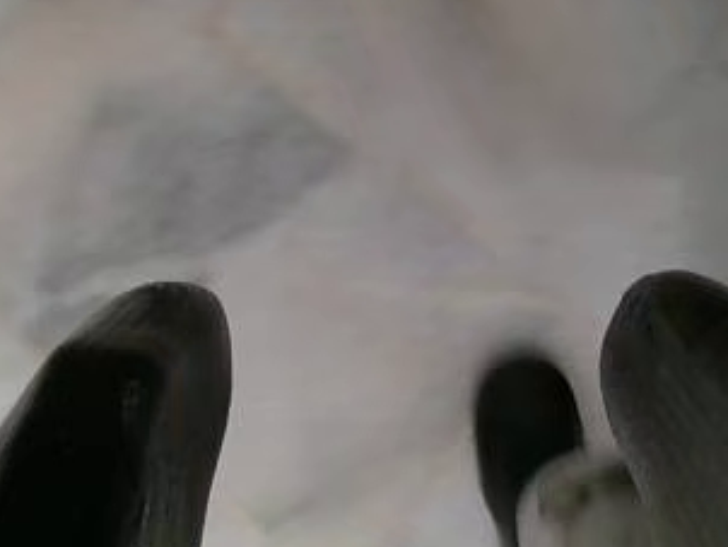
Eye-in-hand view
Depth estimate for the spot at 10,13, please. Round it. Use a full sentence.
=> The scene depth at the spot at 10,13 is 0.70m.
farther from camera: the spot at 112,3 or the spot at 635,381? Use a full sentence.
=> Out of the spot at 112,3 and the spot at 635,381, the one further from the camera is the spot at 112,3.
Camera-to-spot at 143,10 range? Round it. Use a full sentence.
=> Along the camera's viewing axis, the spot at 143,10 is 0.69m out.
Is the spot at 184,213 at less than 2m from the camera? (yes/no)
=> Yes.
